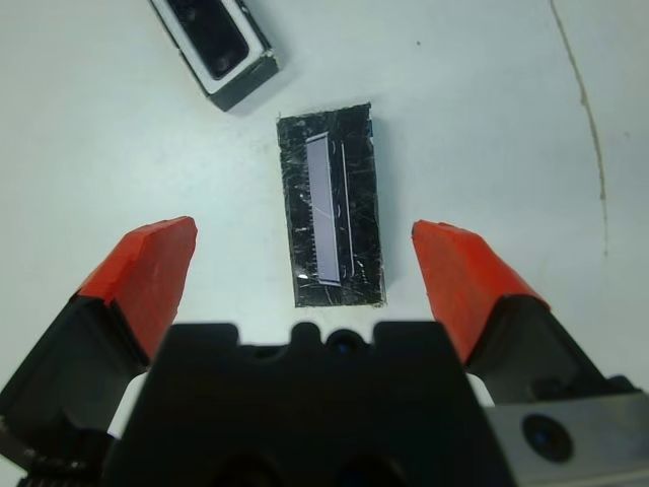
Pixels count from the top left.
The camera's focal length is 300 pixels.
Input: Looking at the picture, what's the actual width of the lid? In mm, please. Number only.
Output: 53
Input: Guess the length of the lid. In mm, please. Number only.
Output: 108
